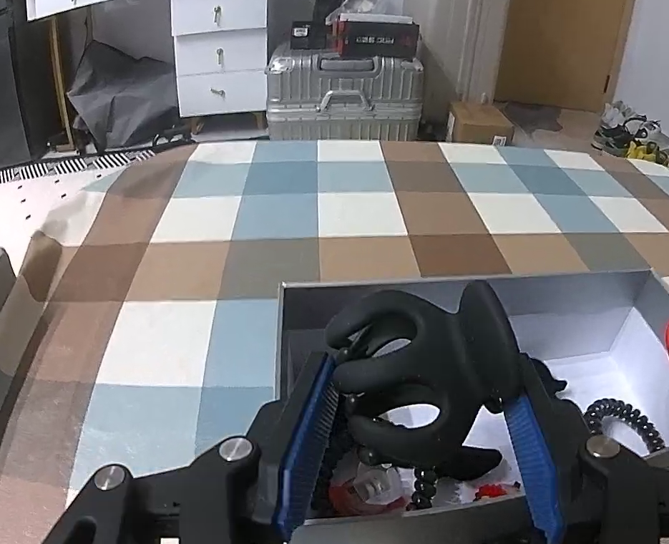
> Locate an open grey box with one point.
(569, 294)
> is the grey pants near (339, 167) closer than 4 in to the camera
Not in this picture.
